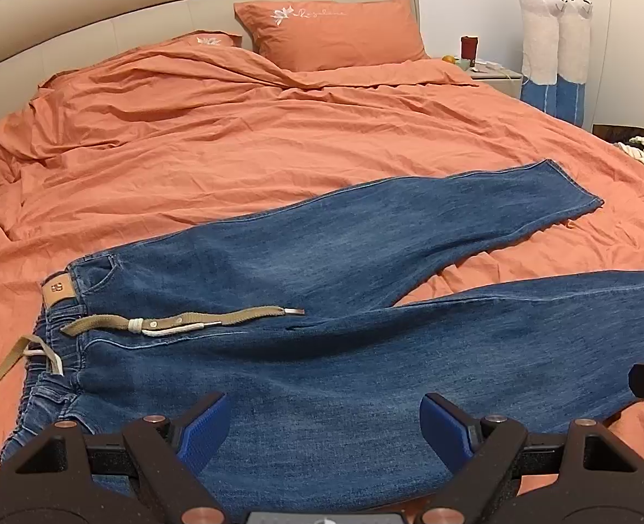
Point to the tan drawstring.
(180,322)
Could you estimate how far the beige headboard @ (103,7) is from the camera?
1.046 metres
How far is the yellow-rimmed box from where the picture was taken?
Not in the image
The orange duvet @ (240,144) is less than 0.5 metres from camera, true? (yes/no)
No
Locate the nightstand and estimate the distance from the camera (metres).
(493,70), 1.717 metres
